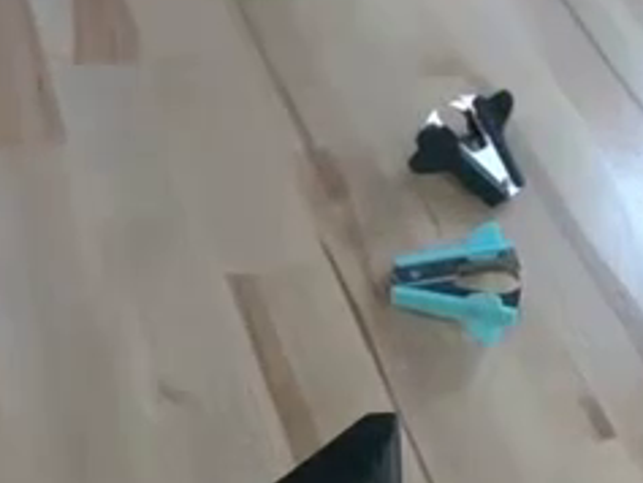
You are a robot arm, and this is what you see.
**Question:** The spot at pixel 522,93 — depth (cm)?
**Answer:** 49.1

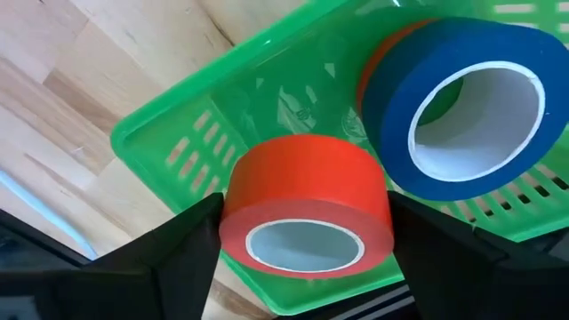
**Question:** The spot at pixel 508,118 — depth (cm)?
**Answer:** 10.0

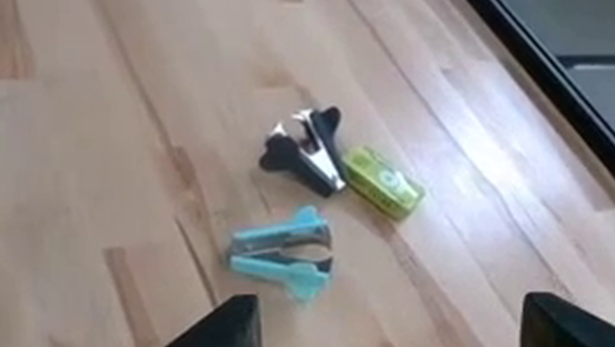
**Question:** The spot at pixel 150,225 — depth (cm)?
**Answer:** 39.1

